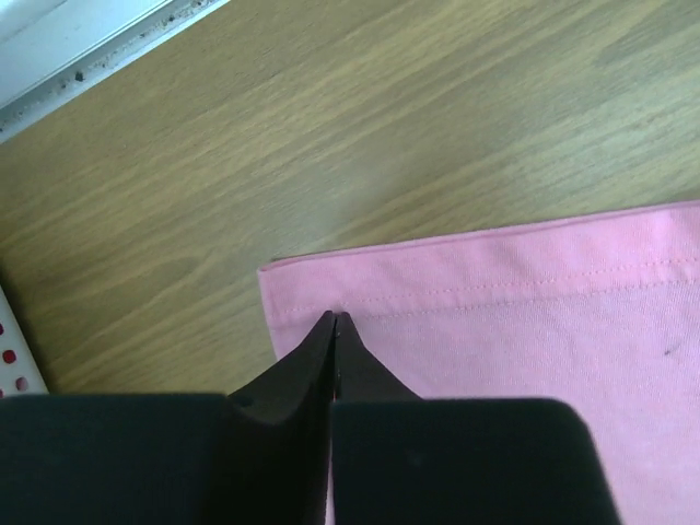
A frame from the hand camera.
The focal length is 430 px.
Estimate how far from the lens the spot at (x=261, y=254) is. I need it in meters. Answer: 0.154 m
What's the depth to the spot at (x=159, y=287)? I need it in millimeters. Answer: 162 mm
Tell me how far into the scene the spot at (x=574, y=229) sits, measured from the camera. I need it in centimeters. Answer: 13.7 cm
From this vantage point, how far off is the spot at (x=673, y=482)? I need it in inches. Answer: 5.8 in
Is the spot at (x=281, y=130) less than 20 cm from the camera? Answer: yes
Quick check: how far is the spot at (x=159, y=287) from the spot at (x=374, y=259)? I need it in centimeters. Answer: 8.3 cm
